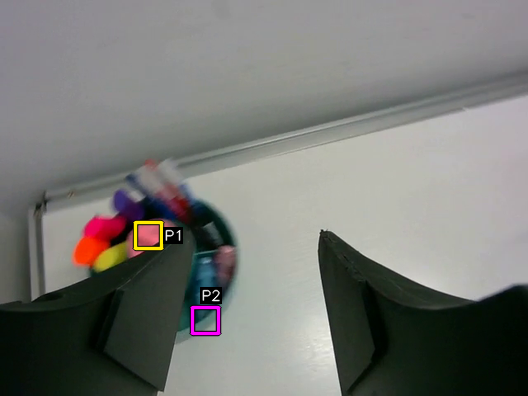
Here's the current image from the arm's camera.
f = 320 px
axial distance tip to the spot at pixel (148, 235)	2.8 inches
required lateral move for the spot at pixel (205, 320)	left
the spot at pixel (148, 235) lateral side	left
